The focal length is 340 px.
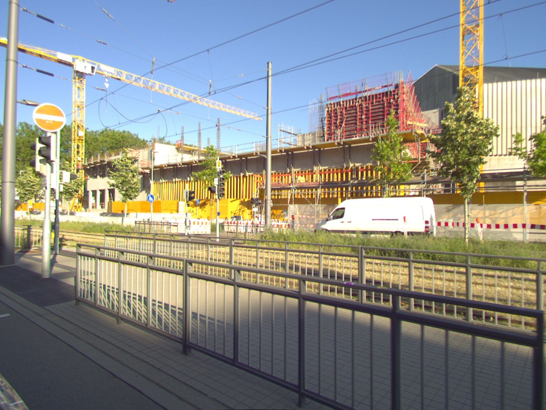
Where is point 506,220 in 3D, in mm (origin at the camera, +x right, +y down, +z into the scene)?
(12932, 860, 19467)

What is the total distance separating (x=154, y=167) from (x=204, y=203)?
1619 centimetres

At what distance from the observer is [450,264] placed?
10.3m

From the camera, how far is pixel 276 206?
32245 mm

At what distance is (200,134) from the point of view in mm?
43121

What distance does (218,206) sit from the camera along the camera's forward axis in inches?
1378

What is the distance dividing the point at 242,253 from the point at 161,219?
1409 centimetres

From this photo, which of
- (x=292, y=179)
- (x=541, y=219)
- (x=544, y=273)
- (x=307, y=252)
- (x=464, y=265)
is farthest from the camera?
(x=292, y=179)

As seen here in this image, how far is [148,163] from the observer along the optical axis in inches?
2030

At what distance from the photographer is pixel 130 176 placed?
2639 cm

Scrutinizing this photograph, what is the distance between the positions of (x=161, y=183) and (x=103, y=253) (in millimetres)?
38173

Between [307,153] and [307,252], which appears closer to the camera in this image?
[307,252]

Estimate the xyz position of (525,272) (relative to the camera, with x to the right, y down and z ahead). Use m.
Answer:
(6.58, 1.71, 9.21)

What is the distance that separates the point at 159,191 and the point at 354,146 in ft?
100

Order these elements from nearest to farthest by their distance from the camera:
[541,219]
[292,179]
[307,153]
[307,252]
[307,252]
[541,219]
[292,179]
[307,153]

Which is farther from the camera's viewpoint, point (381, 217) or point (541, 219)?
point (541, 219)

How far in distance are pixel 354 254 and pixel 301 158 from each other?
22218 mm

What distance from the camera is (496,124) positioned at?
11.9 metres

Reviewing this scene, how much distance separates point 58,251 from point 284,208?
2224 centimetres

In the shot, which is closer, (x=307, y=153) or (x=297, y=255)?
(x=297, y=255)

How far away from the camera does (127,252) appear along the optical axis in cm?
1178

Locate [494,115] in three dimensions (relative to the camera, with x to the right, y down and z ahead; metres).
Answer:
(7.63, -2.99, 12.09)

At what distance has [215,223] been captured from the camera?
31.8 metres
